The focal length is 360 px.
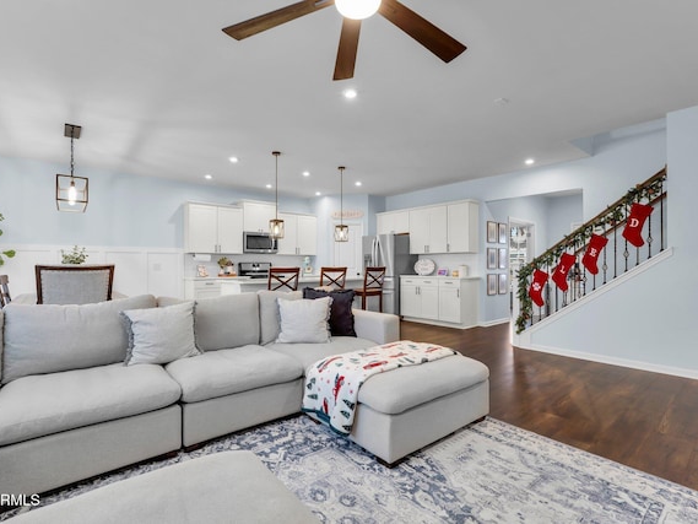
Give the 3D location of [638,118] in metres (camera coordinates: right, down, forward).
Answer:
(3.00, -1.49, 3.91)

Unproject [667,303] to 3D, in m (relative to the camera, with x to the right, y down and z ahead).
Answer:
(3.25, 0.42, 3.86)

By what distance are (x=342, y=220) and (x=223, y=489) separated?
6.95 meters

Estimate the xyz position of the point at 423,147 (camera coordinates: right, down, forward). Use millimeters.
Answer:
(961, -1481, 4769)

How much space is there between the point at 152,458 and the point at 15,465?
2.05 feet

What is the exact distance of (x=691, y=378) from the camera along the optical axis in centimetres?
368

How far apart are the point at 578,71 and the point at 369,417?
3054mm

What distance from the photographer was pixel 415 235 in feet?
23.7

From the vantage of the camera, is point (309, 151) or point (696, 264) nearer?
point (696, 264)

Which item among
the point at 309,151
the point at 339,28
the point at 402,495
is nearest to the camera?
the point at 402,495

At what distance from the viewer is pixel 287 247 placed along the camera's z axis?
24.6 feet

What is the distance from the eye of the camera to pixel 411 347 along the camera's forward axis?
9.25ft

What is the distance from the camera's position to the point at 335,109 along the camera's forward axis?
3577 mm

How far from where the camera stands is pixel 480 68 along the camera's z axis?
9.43 ft

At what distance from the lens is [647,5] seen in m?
2.24

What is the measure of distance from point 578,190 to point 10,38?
6.41 meters

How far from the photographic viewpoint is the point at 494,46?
2.60m

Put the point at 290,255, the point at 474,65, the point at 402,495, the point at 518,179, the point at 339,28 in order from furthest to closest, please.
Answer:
the point at 290,255 → the point at 518,179 → the point at 474,65 → the point at 339,28 → the point at 402,495

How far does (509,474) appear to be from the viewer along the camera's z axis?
201 centimetres

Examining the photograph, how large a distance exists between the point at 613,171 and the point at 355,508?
5.30m

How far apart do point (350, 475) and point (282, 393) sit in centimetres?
78

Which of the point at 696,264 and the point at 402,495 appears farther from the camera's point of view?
the point at 696,264

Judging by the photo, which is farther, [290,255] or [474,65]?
[290,255]
